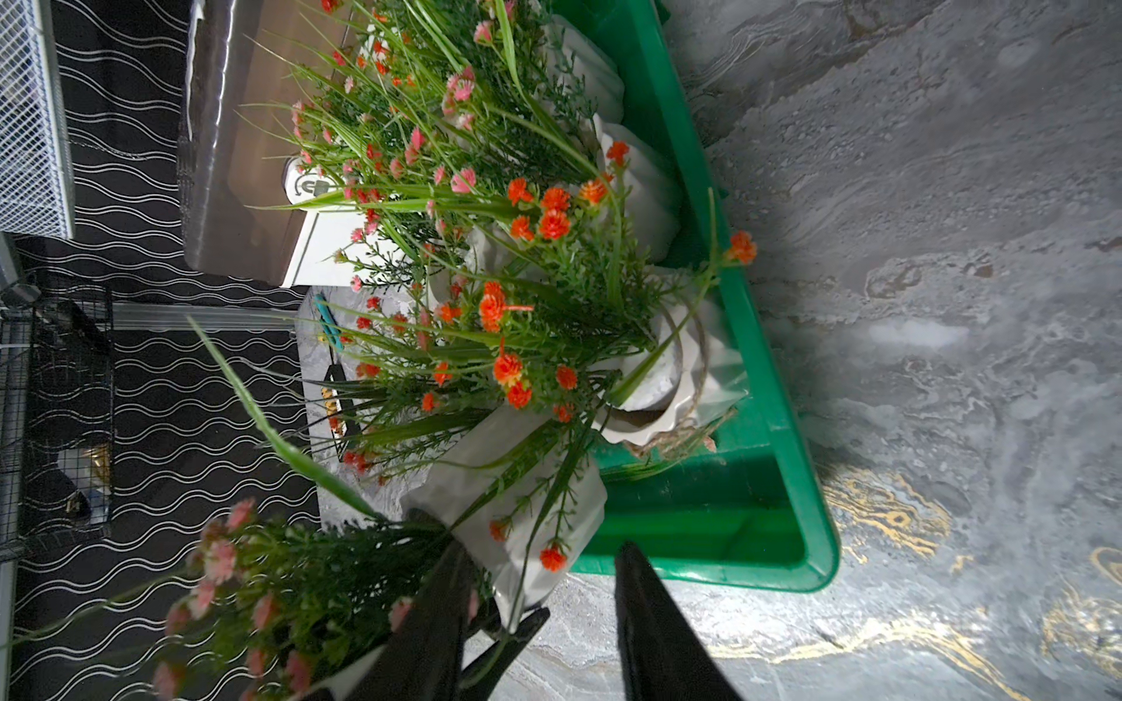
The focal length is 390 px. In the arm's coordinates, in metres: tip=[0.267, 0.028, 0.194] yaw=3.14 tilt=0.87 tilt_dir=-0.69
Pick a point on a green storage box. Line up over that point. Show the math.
Green storage box: at (726, 519)
Where the gripper would land: (760, 448)
Gap right in the picture ~ -0.016 m
Gap up in the picture ~ -0.040 m
Picture right, in the arm's axes = (cos(yaw), sin(yaw)) = (cos(3.14), sin(3.14)) = (-1.000, 0.002)
Picture up, in the arm's axes = (-sin(yaw), cos(yaw)) = (-0.002, -1.000)
Move = gap right * picture right + gap up * picture up = -0.016 * (-1.000, 0.002) + (-0.040) * (-0.002, -1.000) = (0.016, 0.040) m
New position = tip + move = (0.267, 0.028) + (0.016, 0.040) = (0.283, 0.068) m
Distance to move = sqrt(0.016**2 + 0.040**2) = 0.043 m
Lined up already (within 0.02 m)? 0.043 >= 0.02, so no
